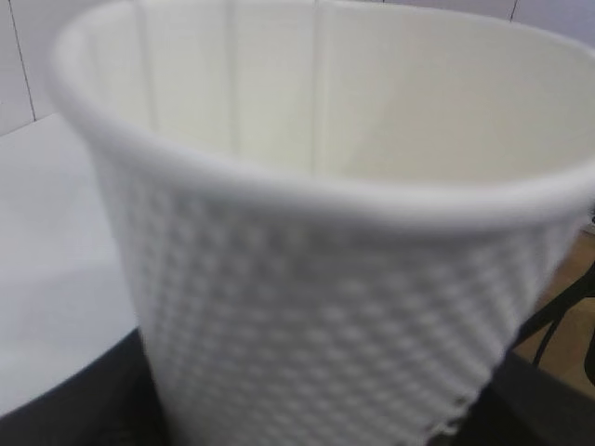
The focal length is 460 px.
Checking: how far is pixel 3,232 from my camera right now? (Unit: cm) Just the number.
40.1

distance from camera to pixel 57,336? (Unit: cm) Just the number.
30.9

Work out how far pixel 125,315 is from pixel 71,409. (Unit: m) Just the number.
0.285

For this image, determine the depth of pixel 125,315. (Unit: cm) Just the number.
32.9

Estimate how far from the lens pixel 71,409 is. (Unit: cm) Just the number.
6.4

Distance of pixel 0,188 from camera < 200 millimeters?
no

